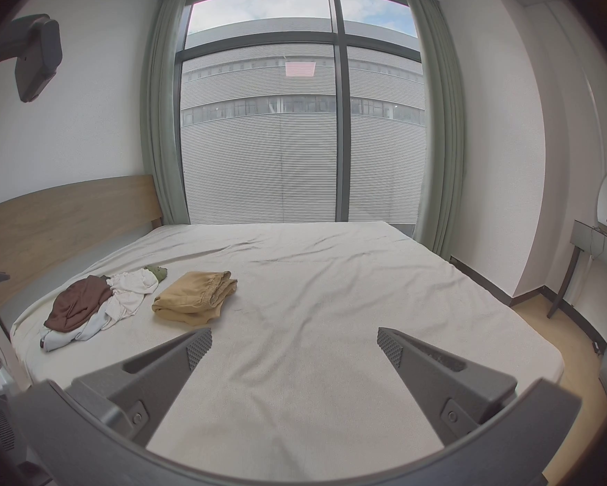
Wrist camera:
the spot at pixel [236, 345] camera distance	37 cm
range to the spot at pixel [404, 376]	7 cm
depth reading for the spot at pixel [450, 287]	56 cm
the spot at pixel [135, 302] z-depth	44 cm
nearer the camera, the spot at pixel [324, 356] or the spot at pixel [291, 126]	The spot at pixel [324, 356]
